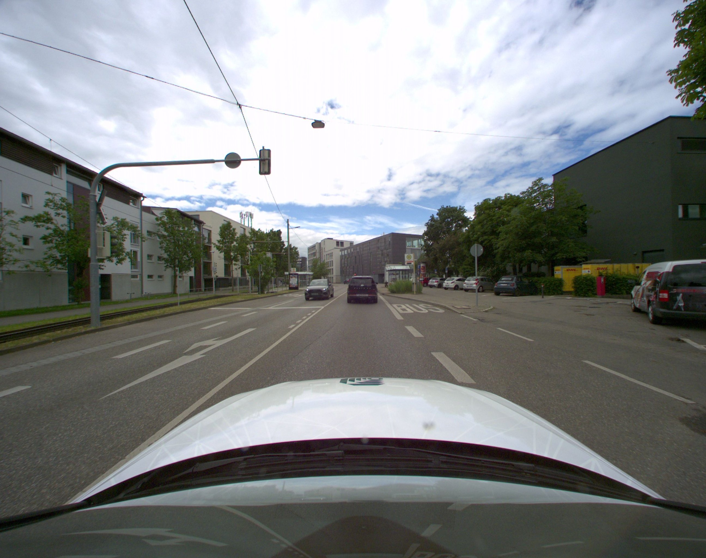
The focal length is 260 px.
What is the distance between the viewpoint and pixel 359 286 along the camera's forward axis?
50.5ft

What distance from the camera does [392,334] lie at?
23.0ft

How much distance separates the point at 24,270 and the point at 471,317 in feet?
88.7

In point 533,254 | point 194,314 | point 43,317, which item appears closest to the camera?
point 194,314

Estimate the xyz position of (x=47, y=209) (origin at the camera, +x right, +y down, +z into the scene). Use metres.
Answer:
(-22.00, -4.73, 18.71)

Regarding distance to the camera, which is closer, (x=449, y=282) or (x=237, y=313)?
(x=237, y=313)

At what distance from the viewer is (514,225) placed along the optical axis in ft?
67.4

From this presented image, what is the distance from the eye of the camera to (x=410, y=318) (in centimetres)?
975

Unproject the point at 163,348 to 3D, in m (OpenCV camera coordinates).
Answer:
(-4.53, 1.64, 6.16)

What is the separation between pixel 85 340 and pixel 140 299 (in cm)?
2340

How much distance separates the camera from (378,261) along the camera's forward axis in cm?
7574

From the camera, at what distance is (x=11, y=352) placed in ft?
19.5

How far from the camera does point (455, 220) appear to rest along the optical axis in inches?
1591

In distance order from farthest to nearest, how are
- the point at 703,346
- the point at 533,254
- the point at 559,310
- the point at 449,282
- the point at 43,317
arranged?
the point at 449,282, the point at 533,254, the point at 43,317, the point at 559,310, the point at 703,346

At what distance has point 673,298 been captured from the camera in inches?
274

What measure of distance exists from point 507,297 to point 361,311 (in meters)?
11.3

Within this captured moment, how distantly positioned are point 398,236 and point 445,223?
92.4 ft

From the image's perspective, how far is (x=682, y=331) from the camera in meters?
6.56

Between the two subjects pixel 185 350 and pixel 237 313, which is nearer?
pixel 185 350

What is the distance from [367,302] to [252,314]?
7.24 m

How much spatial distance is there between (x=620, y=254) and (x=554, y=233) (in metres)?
5.45

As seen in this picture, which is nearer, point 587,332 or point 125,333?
point 587,332

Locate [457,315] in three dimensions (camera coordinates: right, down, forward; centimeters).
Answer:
(392, 148, 1036)
